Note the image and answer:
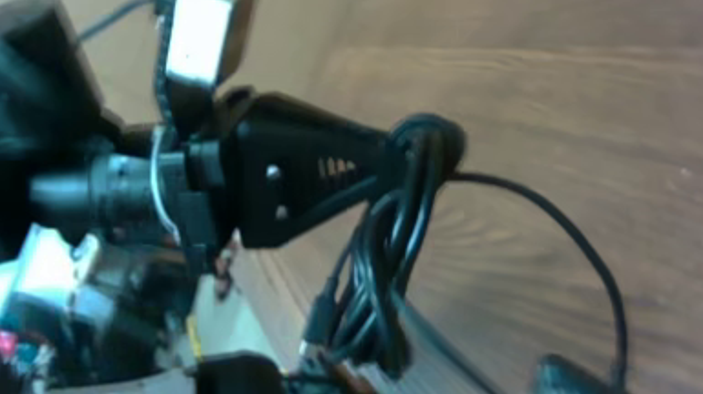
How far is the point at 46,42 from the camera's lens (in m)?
0.254

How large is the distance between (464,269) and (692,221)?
0.613 ft

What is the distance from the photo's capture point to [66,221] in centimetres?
29.7

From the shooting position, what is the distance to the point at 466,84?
24.42 inches

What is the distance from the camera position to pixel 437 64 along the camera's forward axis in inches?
27.00

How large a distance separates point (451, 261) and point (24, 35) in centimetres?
39.4

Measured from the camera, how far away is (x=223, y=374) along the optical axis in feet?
1.520

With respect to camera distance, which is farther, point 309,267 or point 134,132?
point 309,267

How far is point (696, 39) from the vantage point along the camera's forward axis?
416 millimetres

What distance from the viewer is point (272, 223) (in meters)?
0.284

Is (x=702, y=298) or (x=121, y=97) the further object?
(x=121, y=97)

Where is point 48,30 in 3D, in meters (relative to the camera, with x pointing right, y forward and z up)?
(-0.139, 0.253, 0.076)

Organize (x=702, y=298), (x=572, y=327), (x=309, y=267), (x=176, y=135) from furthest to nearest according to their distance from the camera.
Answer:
(x=309, y=267) > (x=572, y=327) > (x=702, y=298) > (x=176, y=135)

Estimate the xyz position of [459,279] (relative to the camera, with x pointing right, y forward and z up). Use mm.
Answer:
(89, 521, -70)

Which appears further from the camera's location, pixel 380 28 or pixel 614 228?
pixel 380 28

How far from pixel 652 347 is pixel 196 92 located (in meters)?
0.295

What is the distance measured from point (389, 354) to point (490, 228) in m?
0.252

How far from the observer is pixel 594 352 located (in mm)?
393

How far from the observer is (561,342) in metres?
0.416

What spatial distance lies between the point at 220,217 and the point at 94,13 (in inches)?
27.66

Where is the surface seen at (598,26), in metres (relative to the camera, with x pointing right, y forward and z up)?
(0.198, 0.497, 0.139)

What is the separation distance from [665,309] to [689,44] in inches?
7.15

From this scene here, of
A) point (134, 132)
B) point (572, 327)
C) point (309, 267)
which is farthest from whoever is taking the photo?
point (309, 267)
